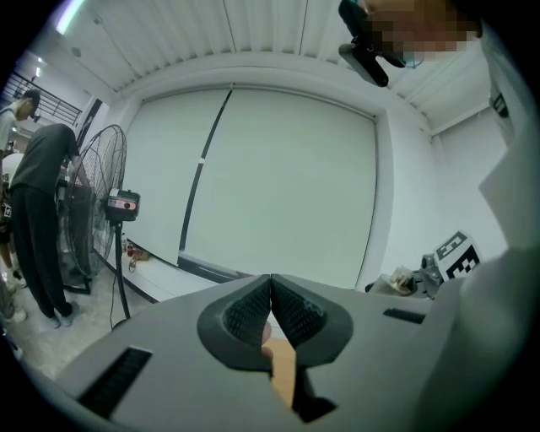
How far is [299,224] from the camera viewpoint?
3.501 feet

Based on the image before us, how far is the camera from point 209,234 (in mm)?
1074

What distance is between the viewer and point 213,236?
107.3cm

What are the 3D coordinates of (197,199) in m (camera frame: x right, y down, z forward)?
(-0.668, -0.137, 1.083)

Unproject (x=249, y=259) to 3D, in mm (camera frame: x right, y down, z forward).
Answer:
(-174, 393, 1064)

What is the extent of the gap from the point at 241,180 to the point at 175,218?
0.753 meters

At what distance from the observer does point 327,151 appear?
42.46 inches

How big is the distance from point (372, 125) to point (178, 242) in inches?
98.27

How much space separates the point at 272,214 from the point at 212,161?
2.480 ft

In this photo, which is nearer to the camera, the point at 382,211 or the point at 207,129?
the point at 382,211

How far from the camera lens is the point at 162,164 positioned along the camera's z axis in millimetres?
1104

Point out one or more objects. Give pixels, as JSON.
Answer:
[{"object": "standing fan", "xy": [105, 210]}, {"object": "person", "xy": [38, 218]}]

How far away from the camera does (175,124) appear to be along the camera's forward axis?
43.85 inches

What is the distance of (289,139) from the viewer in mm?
1084

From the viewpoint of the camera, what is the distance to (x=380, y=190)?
101.5 centimetres

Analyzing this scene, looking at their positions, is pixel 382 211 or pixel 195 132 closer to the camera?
pixel 382 211

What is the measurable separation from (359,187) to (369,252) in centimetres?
63.9
